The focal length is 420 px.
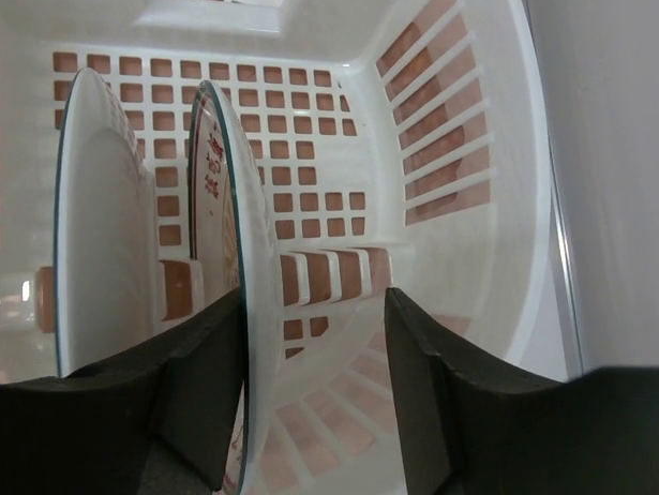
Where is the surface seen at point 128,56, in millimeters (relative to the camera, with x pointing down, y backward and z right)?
(-145, -316, -153)

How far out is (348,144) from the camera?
0.362m

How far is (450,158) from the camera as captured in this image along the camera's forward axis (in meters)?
0.292

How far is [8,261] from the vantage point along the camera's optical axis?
0.862 feet

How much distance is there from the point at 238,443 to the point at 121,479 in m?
0.075

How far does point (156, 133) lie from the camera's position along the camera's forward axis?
1.034 ft

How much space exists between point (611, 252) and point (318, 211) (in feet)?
1.081

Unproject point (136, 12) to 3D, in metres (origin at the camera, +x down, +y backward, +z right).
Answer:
(-0.165, -0.292, -0.135)

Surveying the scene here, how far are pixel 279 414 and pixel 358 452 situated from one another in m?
0.096

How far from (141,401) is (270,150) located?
0.959ft

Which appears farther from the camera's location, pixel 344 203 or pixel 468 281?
pixel 344 203

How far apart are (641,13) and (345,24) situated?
0.307 m

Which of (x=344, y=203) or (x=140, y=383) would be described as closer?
(x=140, y=383)

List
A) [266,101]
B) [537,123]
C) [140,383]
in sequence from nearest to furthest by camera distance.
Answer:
[140,383]
[537,123]
[266,101]

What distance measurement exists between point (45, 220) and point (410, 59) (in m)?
0.285

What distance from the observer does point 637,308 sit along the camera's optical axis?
42.4 cm

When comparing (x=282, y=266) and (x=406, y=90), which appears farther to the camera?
(x=406, y=90)

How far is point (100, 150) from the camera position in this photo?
0.453 feet

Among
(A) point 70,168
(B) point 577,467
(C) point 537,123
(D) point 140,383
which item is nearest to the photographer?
(B) point 577,467

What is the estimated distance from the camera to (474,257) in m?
0.258

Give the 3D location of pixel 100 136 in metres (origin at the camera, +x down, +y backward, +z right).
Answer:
(-0.037, -0.141, -0.077)

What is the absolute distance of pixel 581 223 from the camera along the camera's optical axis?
0.465 metres

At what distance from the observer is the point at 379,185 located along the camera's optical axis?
362 millimetres
